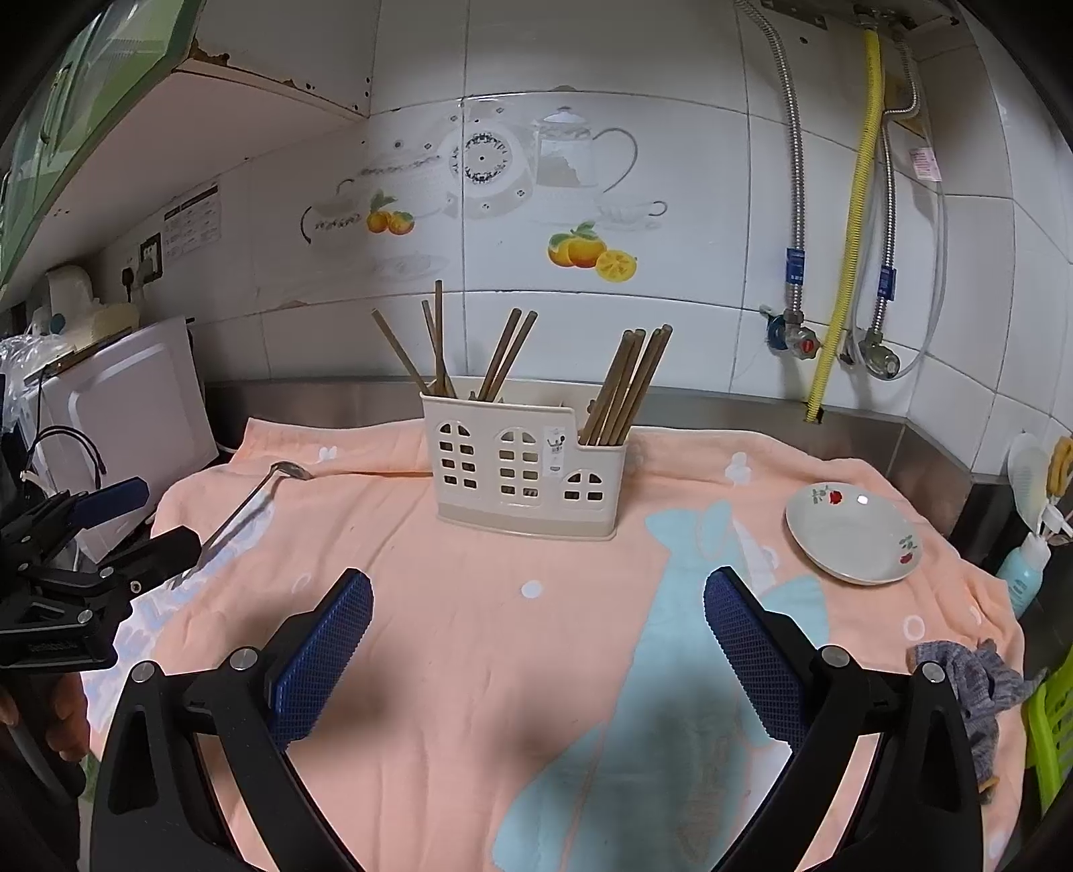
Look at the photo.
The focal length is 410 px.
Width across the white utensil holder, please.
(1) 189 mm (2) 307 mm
1
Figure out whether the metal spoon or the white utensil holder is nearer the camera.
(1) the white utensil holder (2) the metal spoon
1
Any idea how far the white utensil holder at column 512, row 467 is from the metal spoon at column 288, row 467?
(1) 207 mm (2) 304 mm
2
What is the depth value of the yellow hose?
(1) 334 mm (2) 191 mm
1
